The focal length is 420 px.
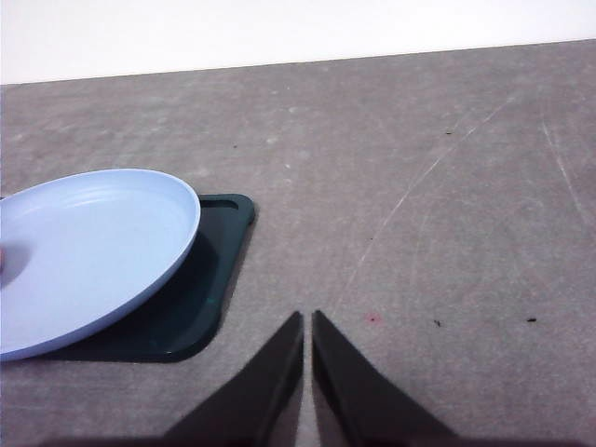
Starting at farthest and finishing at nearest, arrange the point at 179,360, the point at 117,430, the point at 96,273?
the point at 96,273 → the point at 179,360 → the point at 117,430

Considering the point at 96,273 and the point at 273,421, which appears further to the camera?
the point at 96,273

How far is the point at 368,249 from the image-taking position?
11.98 inches

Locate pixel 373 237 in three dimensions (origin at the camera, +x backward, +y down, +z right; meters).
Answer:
(-0.314, 0.012, 0.051)

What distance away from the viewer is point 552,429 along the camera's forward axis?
0.193 meters

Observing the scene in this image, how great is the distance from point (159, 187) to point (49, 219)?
3.67 inches

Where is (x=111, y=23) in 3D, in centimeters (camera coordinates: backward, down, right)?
(-65.5, -30.8, -30.1)

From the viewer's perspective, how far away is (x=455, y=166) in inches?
15.12

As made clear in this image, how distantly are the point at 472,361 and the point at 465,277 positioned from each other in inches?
2.55

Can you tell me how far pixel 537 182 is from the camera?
1.154ft

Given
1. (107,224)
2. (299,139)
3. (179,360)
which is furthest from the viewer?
(299,139)

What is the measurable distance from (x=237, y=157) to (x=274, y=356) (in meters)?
0.362

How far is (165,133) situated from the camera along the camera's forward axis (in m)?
0.501

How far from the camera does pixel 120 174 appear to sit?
1.209 ft

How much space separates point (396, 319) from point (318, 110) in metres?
0.334

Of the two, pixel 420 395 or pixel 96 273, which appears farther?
pixel 96 273

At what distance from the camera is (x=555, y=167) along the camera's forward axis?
36.8cm

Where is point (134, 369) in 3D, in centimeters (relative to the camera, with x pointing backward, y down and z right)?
(-24.0, 8.3, -9.7)

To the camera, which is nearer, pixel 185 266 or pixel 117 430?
pixel 117 430

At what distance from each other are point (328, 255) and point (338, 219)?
44 mm

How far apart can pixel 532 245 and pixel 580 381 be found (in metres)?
0.105

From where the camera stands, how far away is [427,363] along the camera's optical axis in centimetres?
22.6

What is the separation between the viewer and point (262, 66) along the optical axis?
67.9cm
